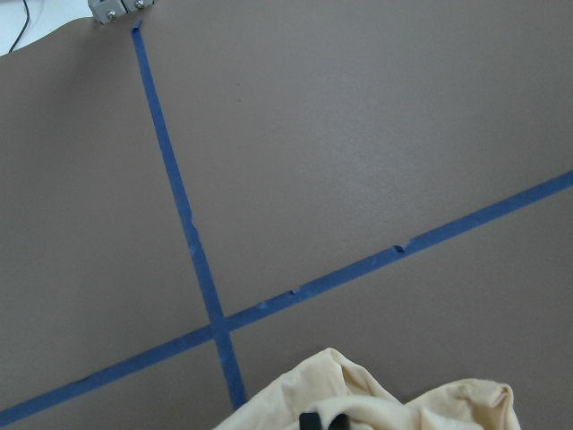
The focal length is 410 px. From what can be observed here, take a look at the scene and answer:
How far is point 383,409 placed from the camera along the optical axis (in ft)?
0.69

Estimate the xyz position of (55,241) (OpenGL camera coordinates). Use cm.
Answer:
(-18.4, -2.2, -32.8)

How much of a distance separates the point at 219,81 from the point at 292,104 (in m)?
0.08

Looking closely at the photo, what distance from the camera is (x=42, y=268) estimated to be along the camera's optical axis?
1.042 feet

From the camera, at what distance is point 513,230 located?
0.873 ft

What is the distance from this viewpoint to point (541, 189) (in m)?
0.28

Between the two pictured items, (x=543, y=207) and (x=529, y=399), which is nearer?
(x=529, y=399)

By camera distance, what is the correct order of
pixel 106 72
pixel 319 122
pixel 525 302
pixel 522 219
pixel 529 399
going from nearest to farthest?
pixel 529 399 < pixel 525 302 < pixel 522 219 < pixel 319 122 < pixel 106 72

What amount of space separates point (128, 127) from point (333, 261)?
0.755ft

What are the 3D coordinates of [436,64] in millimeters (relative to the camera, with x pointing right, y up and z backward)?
(125, 125, -348)

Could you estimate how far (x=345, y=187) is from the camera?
1.001 ft

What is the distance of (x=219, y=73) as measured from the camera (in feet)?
1.28

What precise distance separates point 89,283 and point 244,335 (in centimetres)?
12.8

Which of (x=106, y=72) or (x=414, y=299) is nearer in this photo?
(x=414, y=299)

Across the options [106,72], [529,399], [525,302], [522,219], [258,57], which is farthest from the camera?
[106,72]

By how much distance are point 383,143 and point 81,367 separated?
26.5 cm

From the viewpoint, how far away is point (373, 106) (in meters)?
0.34

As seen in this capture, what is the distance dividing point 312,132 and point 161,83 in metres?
0.17

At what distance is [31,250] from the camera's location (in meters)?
0.33

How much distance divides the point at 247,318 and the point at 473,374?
0.14 m

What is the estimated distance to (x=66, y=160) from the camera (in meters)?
0.37

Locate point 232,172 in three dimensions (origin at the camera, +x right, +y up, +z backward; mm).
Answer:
(-44, 33, -331)

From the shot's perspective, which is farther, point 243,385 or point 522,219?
point 522,219
